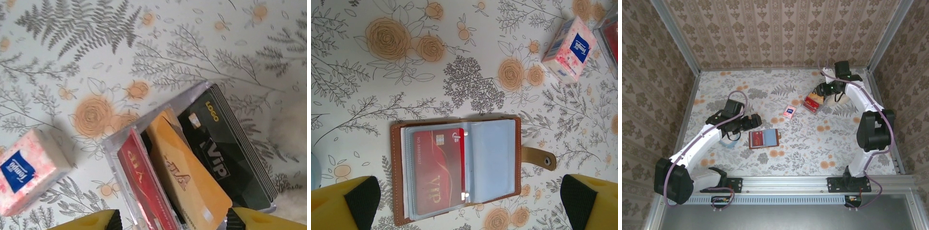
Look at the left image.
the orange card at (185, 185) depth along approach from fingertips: 7.2 cm
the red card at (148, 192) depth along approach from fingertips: 9.1 cm
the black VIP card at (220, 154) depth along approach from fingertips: 8.0 cm
